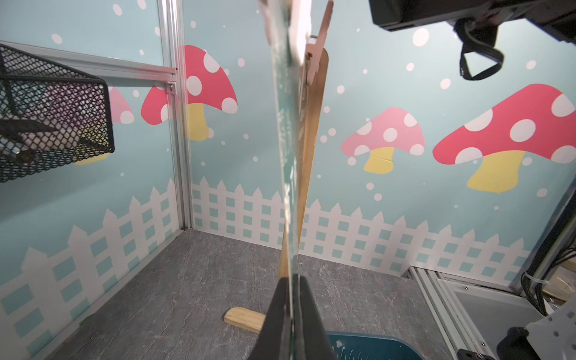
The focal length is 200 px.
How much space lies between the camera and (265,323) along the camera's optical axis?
66 millimetres

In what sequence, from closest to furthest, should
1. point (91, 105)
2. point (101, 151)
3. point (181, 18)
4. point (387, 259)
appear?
point (91, 105) < point (101, 151) < point (181, 18) < point (387, 259)

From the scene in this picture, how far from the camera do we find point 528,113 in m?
0.436

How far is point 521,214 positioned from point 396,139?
36.3 cm

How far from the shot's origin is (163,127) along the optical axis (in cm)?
55.1

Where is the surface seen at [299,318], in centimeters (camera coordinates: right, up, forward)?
(0.3, -4.6, 6.8)

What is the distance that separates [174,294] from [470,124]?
76.1 centimetres

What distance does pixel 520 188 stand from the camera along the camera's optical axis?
1.594 ft

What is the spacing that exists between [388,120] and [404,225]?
280 millimetres

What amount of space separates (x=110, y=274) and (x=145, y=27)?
1.740ft

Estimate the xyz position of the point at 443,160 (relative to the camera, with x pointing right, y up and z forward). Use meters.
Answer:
(0.376, 0.031, 0.495)

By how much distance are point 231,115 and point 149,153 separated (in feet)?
0.754

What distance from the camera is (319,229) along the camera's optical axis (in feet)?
2.027

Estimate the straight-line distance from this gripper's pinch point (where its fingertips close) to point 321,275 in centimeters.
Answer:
49.5

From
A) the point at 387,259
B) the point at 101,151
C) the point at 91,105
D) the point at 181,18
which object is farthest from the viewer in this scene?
the point at 387,259

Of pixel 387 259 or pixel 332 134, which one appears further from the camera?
pixel 387 259

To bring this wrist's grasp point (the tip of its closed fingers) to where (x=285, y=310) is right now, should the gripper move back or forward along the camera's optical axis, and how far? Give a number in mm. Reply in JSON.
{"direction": "back", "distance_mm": 24}

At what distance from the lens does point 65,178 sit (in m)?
0.355

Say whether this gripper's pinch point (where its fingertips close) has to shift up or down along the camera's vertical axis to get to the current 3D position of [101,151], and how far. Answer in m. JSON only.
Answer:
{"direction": "up", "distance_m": 0.077}

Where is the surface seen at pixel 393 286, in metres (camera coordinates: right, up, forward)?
(0.272, -0.277, 0.533)

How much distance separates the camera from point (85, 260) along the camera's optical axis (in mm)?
403

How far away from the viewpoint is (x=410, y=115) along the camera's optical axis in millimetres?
475

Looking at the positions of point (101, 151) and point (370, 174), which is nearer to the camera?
point (101, 151)

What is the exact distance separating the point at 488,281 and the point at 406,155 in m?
0.440

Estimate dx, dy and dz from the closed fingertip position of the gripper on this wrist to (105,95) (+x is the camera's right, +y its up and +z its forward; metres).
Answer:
(-0.212, 0.135, 0.133)

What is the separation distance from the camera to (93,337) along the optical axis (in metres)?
0.358

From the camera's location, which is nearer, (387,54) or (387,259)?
(387,54)
